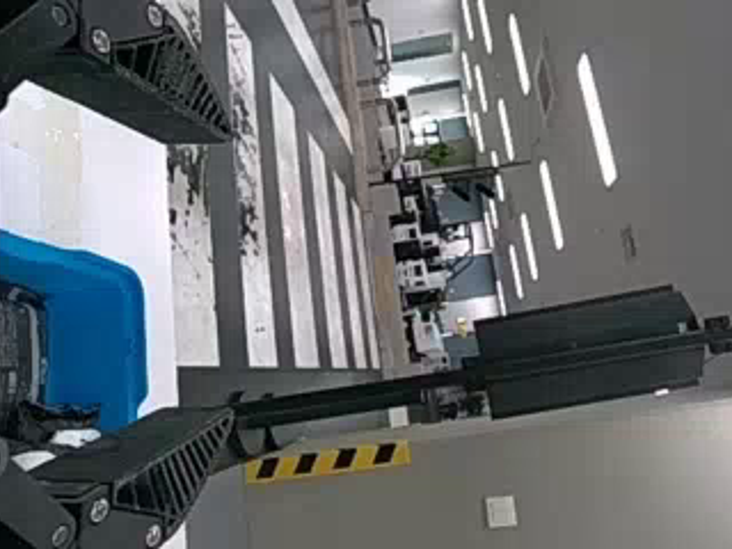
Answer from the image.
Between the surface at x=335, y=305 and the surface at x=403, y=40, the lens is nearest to the surface at x=335, y=305.
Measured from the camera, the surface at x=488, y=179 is 753 centimeters away.
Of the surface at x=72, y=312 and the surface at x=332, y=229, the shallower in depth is the surface at x=72, y=312.
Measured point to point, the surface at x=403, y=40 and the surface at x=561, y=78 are 411 centimeters apart.
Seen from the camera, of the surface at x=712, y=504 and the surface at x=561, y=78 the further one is the surface at x=561, y=78.
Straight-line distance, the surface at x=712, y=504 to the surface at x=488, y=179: 607 centimeters.
